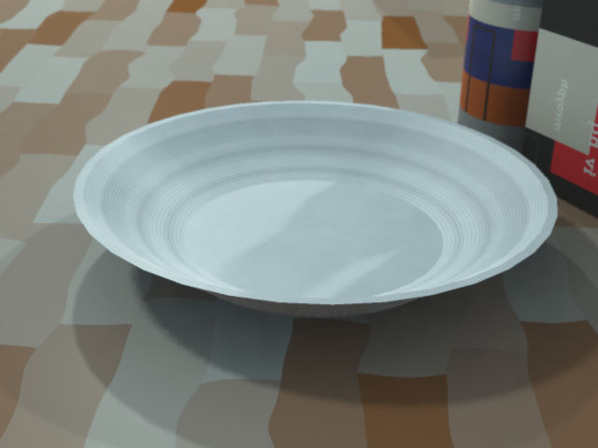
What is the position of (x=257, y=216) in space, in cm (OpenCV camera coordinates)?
(-1.5, -0.3, 33.1)

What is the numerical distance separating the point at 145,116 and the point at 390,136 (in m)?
0.125

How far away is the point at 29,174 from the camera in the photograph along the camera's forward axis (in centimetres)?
36.9

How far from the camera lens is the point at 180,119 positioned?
360mm

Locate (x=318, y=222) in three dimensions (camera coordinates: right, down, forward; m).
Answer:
(0.007, 0.000, 0.328)

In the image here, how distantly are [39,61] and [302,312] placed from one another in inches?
11.55

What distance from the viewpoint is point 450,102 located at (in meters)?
0.457

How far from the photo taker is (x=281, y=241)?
315 mm

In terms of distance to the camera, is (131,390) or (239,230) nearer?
(131,390)

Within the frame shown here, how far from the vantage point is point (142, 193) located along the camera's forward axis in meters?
0.324

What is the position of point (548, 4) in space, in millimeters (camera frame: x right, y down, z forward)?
(91, -81, 342)

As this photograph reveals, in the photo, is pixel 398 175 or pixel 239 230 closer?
pixel 239 230

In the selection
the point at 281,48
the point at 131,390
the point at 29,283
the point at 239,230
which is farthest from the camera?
the point at 281,48

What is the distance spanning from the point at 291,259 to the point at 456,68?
0.241 meters

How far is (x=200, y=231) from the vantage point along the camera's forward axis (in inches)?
12.60

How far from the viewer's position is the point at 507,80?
37.9 cm

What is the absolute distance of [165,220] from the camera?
0.319m

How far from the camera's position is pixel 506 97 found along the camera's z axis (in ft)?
1.253

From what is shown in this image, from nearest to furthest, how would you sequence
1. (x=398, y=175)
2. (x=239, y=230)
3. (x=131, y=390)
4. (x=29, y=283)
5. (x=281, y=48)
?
1. (x=131, y=390)
2. (x=29, y=283)
3. (x=239, y=230)
4. (x=398, y=175)
5. (x=281, y=48)

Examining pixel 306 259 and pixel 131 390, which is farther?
pixel 306 259

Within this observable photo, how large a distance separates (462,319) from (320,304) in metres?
0.058

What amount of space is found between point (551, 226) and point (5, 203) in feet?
0.642

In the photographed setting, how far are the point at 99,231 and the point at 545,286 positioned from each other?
0.141 meters
